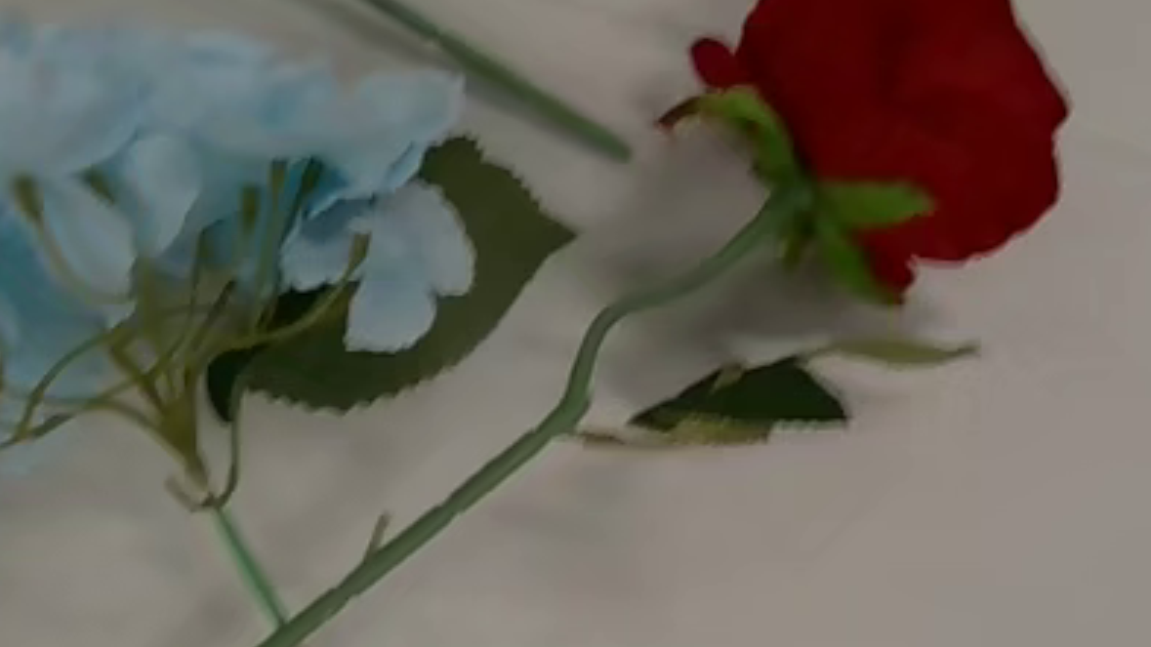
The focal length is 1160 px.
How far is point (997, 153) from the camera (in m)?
0.27
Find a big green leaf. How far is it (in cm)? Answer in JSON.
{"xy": [508, 232], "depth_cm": 32.0}
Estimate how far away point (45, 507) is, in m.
0.31
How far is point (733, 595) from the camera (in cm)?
33.4
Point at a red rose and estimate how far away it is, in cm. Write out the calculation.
Location: (932, 68)
Edge pixels: (813, 171), (1016, 22)
Size in the image = sqrt((1016 - 813)^2 + (171 - 22)^2) = 252 px
True size ≈ 6.1 cm
Distance from the camera = focal length * true size / size in the image = 1160 * 6.1 / 252 = 28.1 cm
